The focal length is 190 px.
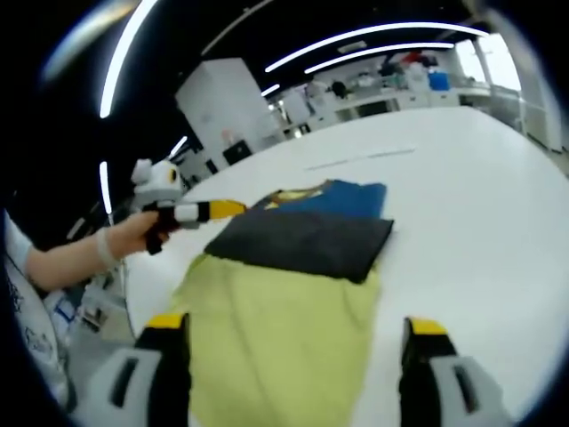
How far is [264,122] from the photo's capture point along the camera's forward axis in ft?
8.034

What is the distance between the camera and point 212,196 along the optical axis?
816 mm

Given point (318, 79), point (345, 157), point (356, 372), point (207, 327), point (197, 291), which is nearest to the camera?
point (356, 372)

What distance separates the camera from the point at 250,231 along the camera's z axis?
334mm

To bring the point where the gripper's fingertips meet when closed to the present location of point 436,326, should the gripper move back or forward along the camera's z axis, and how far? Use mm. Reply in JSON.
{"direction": "back", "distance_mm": 56}

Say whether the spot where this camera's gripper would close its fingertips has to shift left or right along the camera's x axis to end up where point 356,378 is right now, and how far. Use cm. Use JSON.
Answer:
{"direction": "right", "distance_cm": 3.6}

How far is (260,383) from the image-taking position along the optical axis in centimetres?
12.3

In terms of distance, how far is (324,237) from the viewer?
23.4 centimetres

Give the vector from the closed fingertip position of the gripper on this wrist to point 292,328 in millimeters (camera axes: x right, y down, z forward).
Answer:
(-12, 39, 32)

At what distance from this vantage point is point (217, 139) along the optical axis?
2.671 meters

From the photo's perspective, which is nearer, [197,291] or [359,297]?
[359,297]

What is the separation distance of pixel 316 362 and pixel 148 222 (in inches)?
11.15

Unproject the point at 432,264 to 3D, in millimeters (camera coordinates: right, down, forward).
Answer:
(135, 34, 142)

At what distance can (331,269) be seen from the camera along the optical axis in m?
0.189

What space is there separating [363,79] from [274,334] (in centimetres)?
620.7

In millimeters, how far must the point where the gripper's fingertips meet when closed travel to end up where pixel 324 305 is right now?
45

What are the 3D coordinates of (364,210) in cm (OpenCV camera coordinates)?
(9.6, -2.6, 24.1)

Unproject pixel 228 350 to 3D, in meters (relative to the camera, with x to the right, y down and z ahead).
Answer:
(-0.072, 0.134, 0.166)

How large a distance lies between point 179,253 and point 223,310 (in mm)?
337

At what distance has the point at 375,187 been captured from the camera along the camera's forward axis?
0.266 m

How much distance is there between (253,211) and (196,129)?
3262 millimetres

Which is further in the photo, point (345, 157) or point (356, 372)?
point (345, 157)

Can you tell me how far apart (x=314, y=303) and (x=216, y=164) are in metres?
3.397

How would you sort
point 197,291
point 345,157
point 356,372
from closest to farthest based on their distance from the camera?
point 356,372
point 197,291
point 345,157

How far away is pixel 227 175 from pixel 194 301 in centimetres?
96.8

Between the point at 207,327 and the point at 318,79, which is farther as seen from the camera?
the point at 318,79

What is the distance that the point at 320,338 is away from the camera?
0.460 feet
